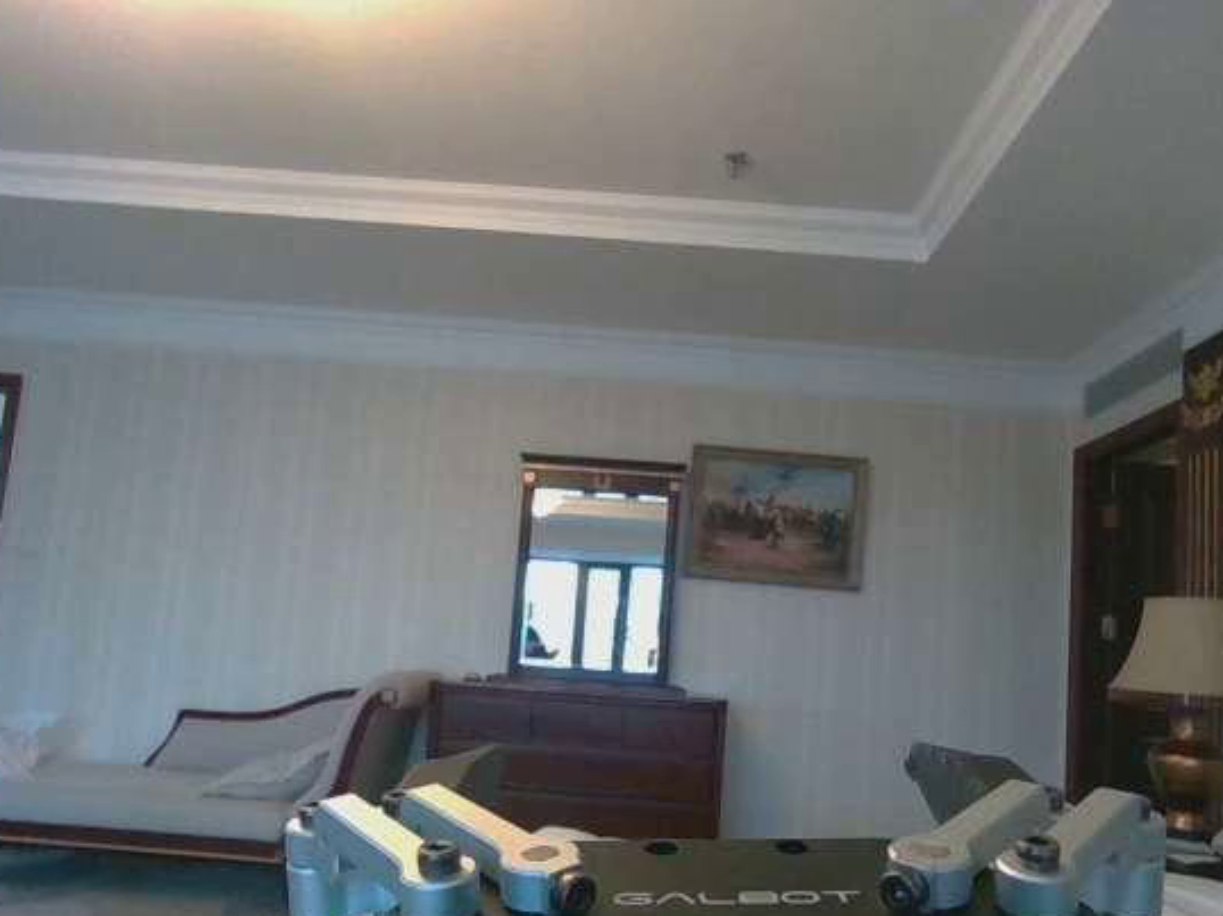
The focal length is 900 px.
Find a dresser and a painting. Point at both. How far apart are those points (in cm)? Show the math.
Dresser: pixel (576, 758), depth ≈ 342.1 cm
Painting: pixel (776, 517), depth ≈ 402.2 cm
Offset across the image ≈ 126.6 cm
Depth offset = 402.2 - 342.1 = 60.1 cm
Distance = sqrt(offset across the image^2 + depth offset^2) = sqrt(126.6^2 + 60.1^2) = 140.1 cm
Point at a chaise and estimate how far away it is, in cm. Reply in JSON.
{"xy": [180, 773], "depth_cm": 362.6}
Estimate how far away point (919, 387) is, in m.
4.10
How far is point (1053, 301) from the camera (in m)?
3.44
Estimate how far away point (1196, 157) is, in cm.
246.8
